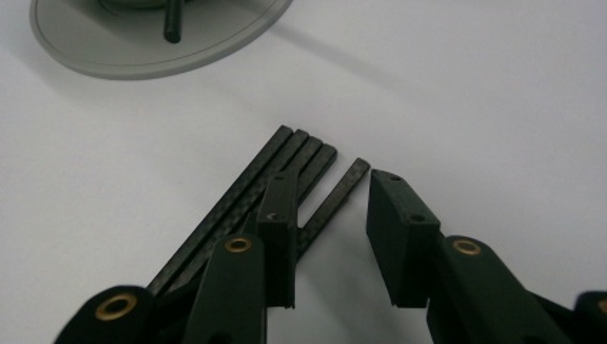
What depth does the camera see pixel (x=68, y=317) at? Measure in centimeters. approx. 10.7 cm
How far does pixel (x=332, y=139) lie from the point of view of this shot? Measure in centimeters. approx. 13.1 cm
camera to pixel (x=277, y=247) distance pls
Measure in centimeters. approx. 6.8 cm
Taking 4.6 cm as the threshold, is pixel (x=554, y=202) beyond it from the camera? yes
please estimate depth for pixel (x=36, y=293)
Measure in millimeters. approx. 111 mm
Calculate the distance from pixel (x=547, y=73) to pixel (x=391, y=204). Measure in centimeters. approx. 11.9 cm
